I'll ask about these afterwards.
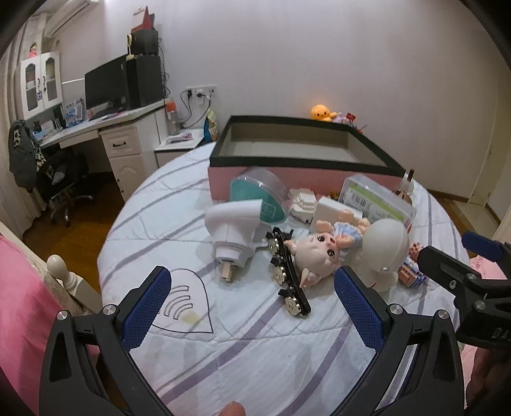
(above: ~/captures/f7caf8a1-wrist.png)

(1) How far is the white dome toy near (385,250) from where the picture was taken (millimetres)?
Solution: 119 millimetres.
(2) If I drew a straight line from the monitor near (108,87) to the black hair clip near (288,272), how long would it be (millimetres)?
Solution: 1783 millimetres.
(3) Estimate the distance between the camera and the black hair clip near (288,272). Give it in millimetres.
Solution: 156 millimetres.
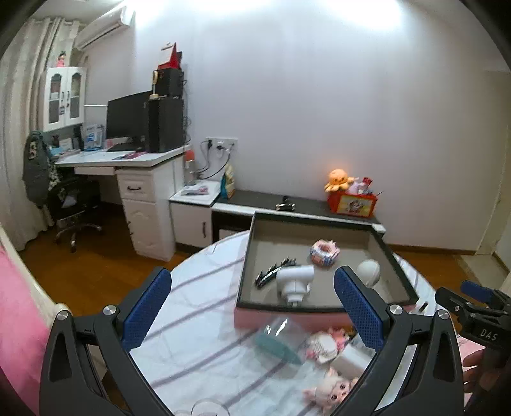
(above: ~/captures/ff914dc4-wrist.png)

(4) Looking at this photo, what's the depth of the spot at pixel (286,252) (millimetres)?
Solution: 386 millimetres.
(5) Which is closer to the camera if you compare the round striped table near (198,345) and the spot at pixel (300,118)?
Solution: The round striped table near (198,345).
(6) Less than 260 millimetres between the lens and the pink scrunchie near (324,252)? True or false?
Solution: False.
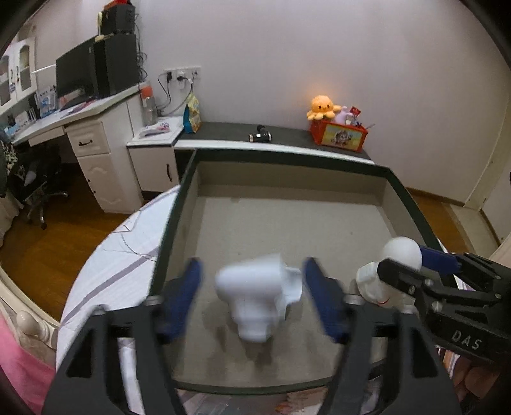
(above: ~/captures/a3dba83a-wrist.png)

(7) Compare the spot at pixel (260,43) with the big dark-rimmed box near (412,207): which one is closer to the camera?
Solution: The big dark-rimmed box near (412,207).
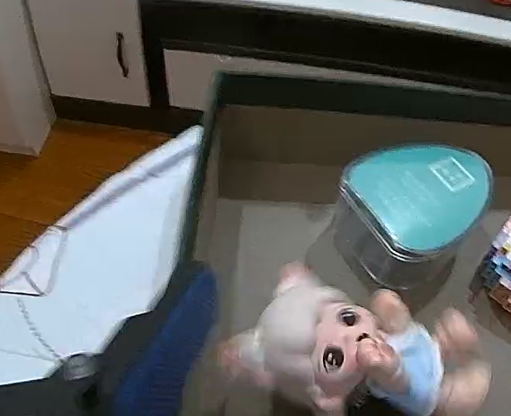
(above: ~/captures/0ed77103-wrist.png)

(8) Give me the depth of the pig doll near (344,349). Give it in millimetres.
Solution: 136 millimetres.
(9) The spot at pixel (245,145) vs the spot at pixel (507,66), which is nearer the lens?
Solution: The spot at pixel (245,145).
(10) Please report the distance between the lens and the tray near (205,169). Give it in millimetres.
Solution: 185 millimetres.
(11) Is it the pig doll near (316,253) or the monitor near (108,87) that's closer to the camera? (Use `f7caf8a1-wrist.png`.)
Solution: The pig doll.
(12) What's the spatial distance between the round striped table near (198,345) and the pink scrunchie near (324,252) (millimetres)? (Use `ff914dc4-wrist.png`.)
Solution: 279 millimetres.
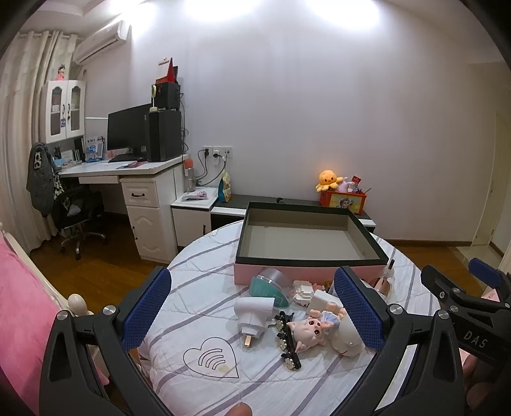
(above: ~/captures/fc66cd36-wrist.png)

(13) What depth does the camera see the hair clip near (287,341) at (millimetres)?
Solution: 209 millimetres.
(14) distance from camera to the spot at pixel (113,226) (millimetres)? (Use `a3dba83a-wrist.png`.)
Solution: 1043 millimetres.
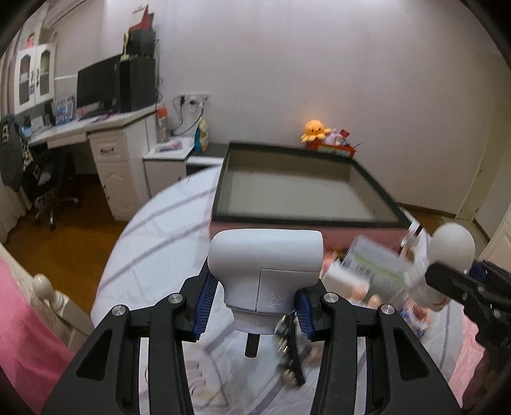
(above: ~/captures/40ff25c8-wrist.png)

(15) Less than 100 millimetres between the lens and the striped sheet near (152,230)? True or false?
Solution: False.
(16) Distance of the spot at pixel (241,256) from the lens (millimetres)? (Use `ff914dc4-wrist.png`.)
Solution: 373 millimetres.
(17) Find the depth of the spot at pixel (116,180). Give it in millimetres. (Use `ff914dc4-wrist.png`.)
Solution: 1717 millimetres.
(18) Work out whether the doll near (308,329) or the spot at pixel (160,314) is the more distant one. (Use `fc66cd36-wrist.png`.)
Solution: The spot at pixel (160,314).
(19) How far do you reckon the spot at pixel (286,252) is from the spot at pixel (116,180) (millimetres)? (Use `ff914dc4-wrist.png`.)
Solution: 2043 millimetres.
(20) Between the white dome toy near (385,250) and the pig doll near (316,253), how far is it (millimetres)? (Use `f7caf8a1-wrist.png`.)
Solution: 56 millimetres.
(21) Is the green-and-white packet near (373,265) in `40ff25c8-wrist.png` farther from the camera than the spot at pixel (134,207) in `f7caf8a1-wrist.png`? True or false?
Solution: False.
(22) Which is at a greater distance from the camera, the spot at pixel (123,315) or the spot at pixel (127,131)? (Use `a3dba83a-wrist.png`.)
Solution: The spot at pixel (127,131).
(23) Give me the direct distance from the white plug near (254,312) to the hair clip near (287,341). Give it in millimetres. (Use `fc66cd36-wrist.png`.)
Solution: 60 millimetres.
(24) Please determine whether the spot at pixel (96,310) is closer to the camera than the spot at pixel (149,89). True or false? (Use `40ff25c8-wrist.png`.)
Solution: True.
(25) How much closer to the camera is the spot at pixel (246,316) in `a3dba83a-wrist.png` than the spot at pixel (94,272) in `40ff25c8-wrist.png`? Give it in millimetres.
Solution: 738 millimetres.
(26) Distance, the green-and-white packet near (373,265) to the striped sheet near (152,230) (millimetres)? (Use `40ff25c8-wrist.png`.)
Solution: 272 millimetres.
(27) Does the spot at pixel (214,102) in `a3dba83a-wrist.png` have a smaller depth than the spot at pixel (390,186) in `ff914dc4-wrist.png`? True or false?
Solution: True.
